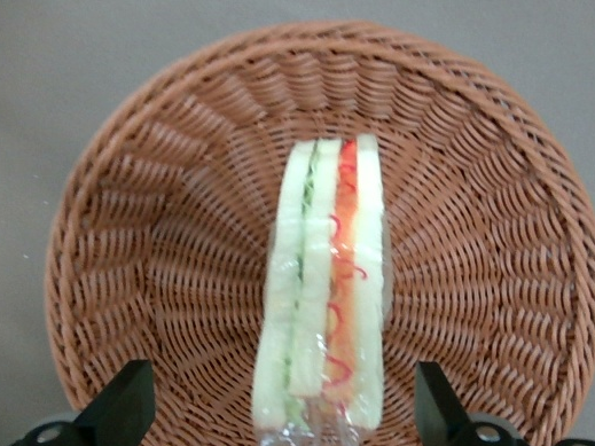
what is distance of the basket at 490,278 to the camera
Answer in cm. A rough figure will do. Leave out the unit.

27

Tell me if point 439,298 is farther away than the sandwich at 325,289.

yep

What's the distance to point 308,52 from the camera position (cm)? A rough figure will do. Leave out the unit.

22

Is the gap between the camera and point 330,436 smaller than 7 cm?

nope

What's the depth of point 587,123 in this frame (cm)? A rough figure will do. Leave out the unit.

26

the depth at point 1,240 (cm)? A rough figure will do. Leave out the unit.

30

